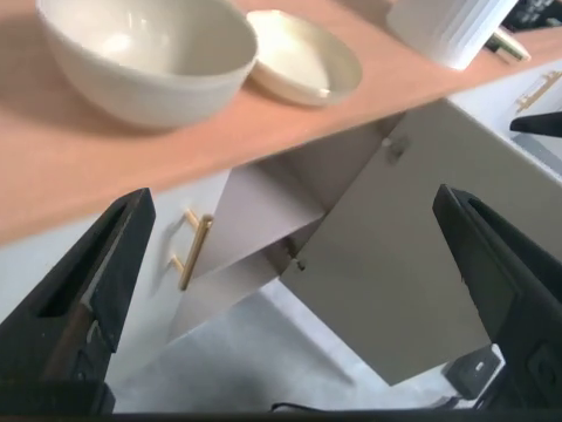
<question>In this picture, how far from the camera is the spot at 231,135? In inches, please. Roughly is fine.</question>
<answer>Roughly 11 in from the viewpoint.</answer>
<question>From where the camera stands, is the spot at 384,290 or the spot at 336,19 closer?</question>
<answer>The spot at 336,19, it seems.</answer>
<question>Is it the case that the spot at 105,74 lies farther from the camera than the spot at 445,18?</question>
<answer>No</answer>
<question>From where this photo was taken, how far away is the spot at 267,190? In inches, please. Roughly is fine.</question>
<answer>29 in.</answer>
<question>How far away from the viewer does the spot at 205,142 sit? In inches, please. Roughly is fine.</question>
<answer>It's about 10 in away.</answer>
